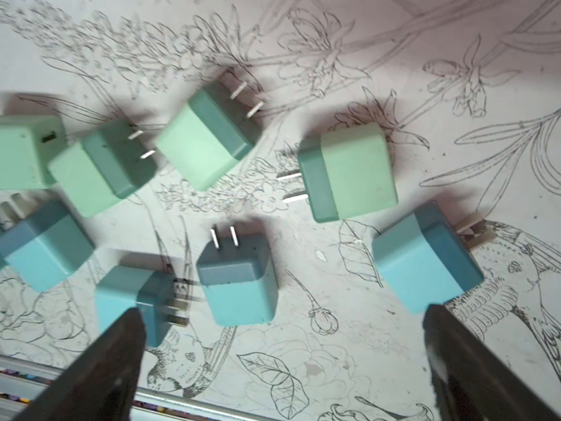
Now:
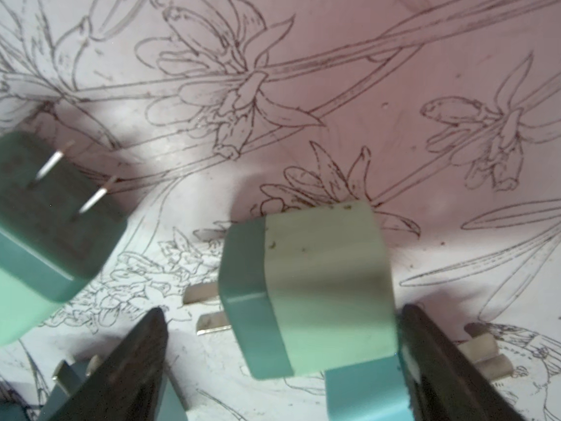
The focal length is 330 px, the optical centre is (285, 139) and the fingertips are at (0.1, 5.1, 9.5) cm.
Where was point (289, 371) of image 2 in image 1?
[335, 213]
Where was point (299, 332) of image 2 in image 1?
[338, 178]
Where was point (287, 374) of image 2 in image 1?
[334, 217]
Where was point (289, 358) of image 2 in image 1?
[334, 201]
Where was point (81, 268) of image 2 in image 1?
[248, 140]
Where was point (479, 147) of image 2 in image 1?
[458, 89]
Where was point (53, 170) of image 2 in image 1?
[235, 97]
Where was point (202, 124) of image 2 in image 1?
[305, 77]
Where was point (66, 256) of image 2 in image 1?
[242, 133]
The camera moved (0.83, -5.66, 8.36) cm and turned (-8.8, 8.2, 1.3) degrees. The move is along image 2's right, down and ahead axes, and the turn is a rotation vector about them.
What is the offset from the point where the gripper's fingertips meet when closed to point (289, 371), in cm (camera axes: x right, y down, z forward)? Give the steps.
Match in image 1: (335, 213)
Lens distortion: small
With the camera's turn undone = (335, 213) rotated by (8.8, -8.2, -1.3) degrees = (288, 160)
Parallax in y = 160 - 371 = -211 px
Pixels from centre = 160 - 139 = 21 px
Depth = (focal length * move down - pixels from centre * move ahead) / parallax = (330 * (-5.66) - 21 * 8.36) / (-211) = (-1867.8 - 175.56) / (-211) = -2043.36 / (-211) = 9.7 cm
Right of the camera ≈ 0.1 cm
Down from the camera ≈ 6.4 cm
From the fingertips = (right, down, depth) - fingertips = (0.1, 6.4, 9.7) - (0.1, 5.1, 9.5) = (0.0, 1.3, 0.2) cm
Between the fingers? maybe
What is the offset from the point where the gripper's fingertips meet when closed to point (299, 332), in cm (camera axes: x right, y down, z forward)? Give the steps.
Match in image 1: (338, 178)
Lens distortion: small
With the camera's turn undone = (338, 178) rotated by (8.8, -8.2, -1.3) degrees = (290, 126)
Parallax in y = 126 - 332 = -206 px
Pixels from centre = 126 - 139 = -13 px
Depth = (focal length * move down - pixels from centre * move ahead) / parallax = (330 * (-5.66) - (-13) * 8.36) / (-206) = (-1867.8 - (-108.68)) / (-206) = -1759.12 / (-206) = 8.5 cm
Right of the camera ≈ 0.4 cm
Down from the camera ≈ 4.6 cm
From the fingertips = (right, down, depth) - fingertips = (0.4, 4.6, 8.5) - (0.1, 5.1, 9.5) = (0.3, -0.5, -1.0) cm
Between the fingers? yes
